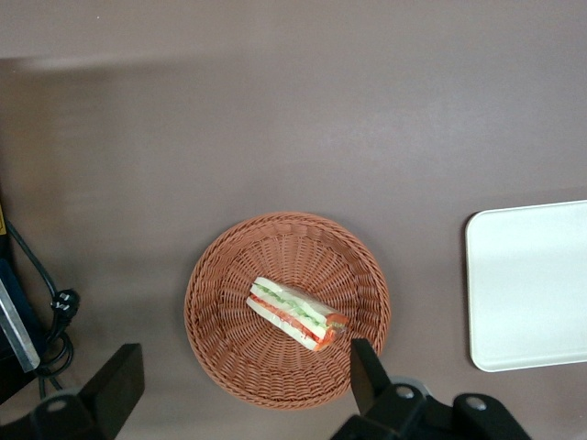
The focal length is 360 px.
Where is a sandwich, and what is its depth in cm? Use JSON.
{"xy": [295, 314], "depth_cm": 46.0}
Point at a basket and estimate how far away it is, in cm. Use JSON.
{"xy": [215, 344], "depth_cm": 53.3}
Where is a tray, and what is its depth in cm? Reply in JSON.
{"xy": [532, 285], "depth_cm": 56.4}
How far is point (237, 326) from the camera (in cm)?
54.8
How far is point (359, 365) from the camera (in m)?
0.133
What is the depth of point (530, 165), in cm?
54.5
